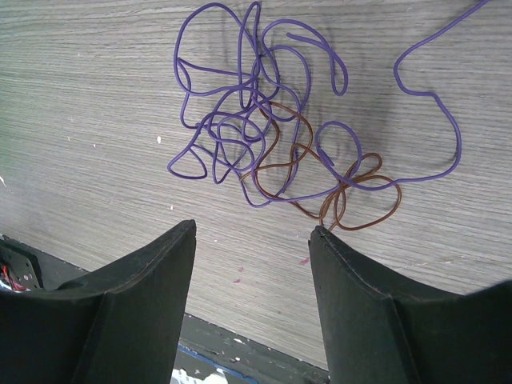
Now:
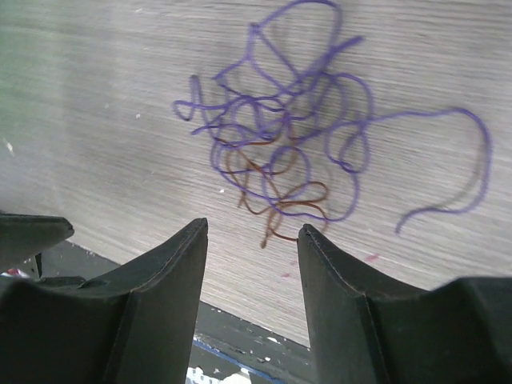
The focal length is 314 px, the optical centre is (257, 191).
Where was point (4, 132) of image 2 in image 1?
out of view
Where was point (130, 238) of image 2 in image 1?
[108, 253]
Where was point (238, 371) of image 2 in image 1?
[215, 371]
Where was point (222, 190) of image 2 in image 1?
[171, 207]
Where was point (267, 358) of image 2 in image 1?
[237, 358]
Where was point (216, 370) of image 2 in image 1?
[197, 371]
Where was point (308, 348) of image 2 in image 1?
[269, 347]
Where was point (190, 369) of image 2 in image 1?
[175, 370]
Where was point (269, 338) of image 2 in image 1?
[235, 340]
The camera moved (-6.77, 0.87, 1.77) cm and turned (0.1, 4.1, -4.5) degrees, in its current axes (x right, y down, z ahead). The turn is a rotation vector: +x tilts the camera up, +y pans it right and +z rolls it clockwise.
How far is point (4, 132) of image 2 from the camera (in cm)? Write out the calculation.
Same point in image 1: out of view, so can't triangulate
Depth by eye ≈ 34.0 cm
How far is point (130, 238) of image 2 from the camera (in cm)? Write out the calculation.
Same point in image 1: (108, 253)
Lens distortion: small
With the camera's turn undone = (108, 253) rotated by (-0.1, -4.1, 4.5) degrees = (75, 243)
Disparity in x = 75 - 130 = -55 px
Pixels from centre = 75 - 257 = -182 px
Depth = (focal length · move right - pixels from centre · move ahead) / disparity = (314 · (-6.77) - (-182) · 1.77) / (-55) = (-2125.78 - (-322.14)) / (-55) = -1803.64 / (-55) = 32.8 cm
